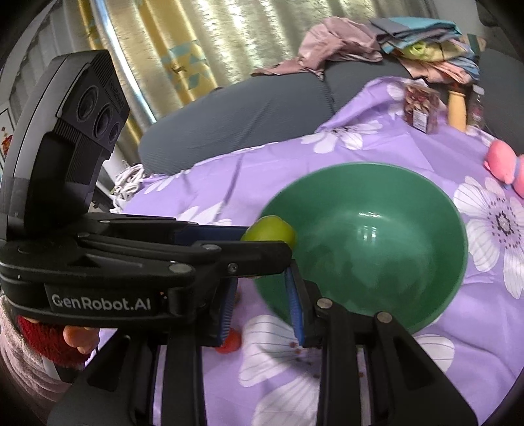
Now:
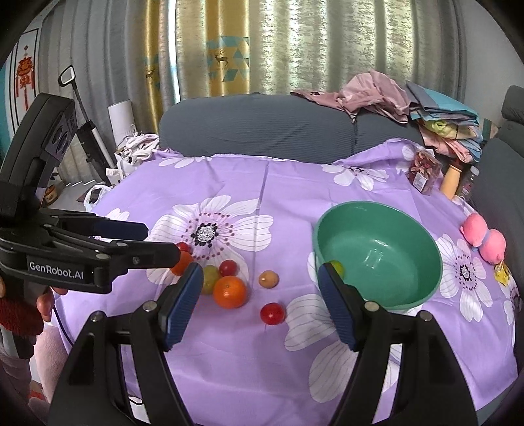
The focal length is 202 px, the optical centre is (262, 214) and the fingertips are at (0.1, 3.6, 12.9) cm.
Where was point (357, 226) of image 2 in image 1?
[339, 201]
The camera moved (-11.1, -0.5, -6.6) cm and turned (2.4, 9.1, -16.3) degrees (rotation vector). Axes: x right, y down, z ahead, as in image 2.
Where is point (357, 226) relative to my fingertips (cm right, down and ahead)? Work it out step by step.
Same point in image 1: (339, 201)
Lens distortion: too large to triangulate
Depth ≈ 33.2 cm
Right of the camera ≈ 16.9 cm
Down from the camera ≈ 2.2 cm
From the fingertips = (right, down, depth) - fingertips = (16.9, 2.2, 33.2) - (0.1, 3.6, 12.9) = (16.8, -1.4, 20.3) cm
Would the fingertips close on that exact spot? no
